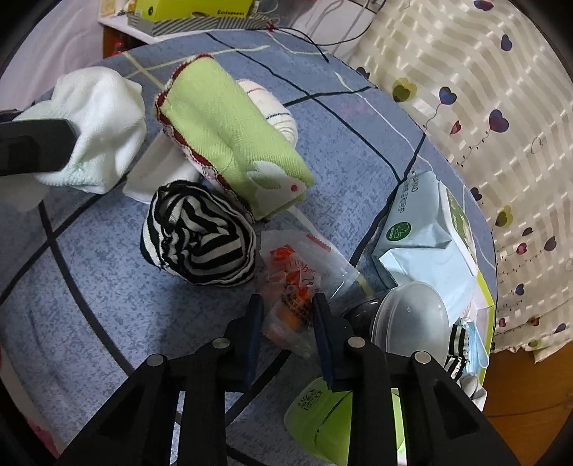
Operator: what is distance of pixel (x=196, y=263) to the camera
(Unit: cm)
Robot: Depth: 10.9cm.
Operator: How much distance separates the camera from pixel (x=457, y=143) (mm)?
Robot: Around 429mm.
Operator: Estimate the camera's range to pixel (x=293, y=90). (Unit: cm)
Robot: 24.2cm from the camera.
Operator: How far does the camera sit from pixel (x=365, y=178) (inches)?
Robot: Looks like 8.6in.
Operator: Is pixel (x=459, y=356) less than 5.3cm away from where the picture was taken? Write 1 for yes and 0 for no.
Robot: 0
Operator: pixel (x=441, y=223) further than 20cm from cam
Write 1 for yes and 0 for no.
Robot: 0
